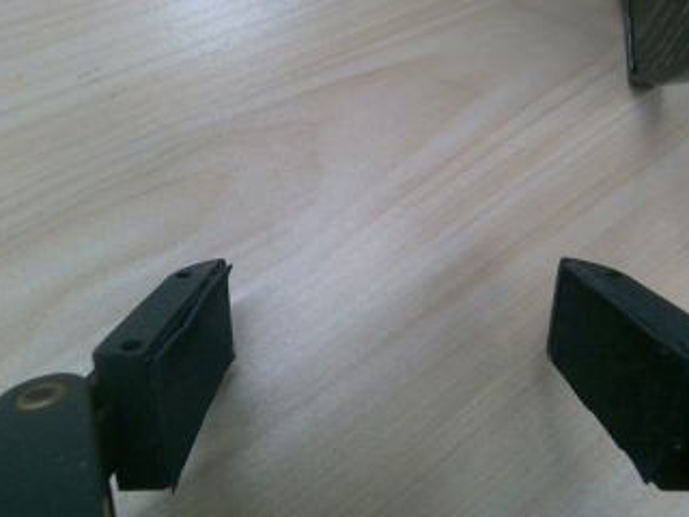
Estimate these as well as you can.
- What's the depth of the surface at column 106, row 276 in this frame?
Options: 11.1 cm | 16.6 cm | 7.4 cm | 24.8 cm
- 11.1 cm
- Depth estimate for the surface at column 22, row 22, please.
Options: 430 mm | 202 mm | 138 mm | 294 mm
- 138 mm
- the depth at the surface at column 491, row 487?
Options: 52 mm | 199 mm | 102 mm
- 102 mm
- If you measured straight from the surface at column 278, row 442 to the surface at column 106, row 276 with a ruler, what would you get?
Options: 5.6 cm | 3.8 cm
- 5.6 cm
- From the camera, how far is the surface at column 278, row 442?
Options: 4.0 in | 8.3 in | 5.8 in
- 4.0 in
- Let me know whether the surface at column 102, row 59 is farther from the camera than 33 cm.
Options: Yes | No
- No
